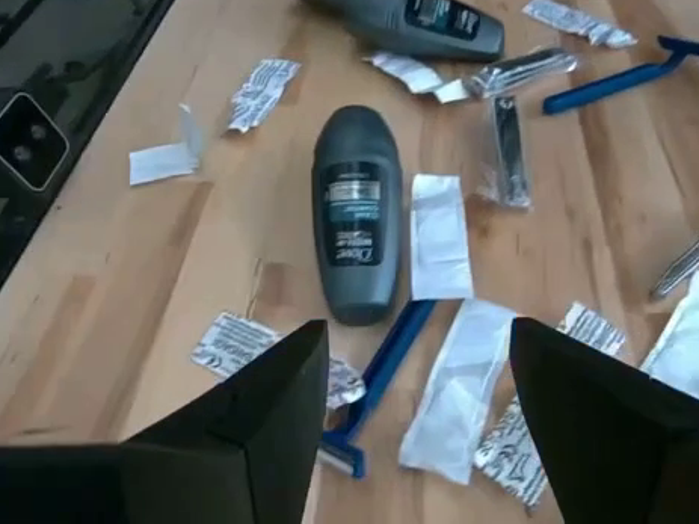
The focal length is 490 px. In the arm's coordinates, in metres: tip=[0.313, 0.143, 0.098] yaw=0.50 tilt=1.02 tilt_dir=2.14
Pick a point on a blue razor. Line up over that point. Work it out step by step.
Blue razor: pixel (387, 366)
Going straight down, the gripper lands at: (435, 457)
Error right in the image ≈ -0.019 m
Error up in the image ≈ 0.038 m
Image right, in the arm's axes = (cos(yaw), sin(yaw)) = (cos(0.50), sin(0.50)) = (0.878, 0.479)
Image up, in the arm's axes = (-sin(yaw), cos(yaw)) = (-0.479, 0.878)
Move = error right * image right + error up * image up = -0.019 * (0.878, 0.479) + 0.038 * (-0.479, 0.878) = (-0.035, 0.024) m
New position = tip + move = (0.313, 0.143) + (-0.035, 0.024) = (0.278, 0.167) m
Length of the move = sqrt((-0.035)^2 + 0.024^2) = 0.042 m
Already lined up (within 0.02 m)? 0.042 >= 0.02, so no
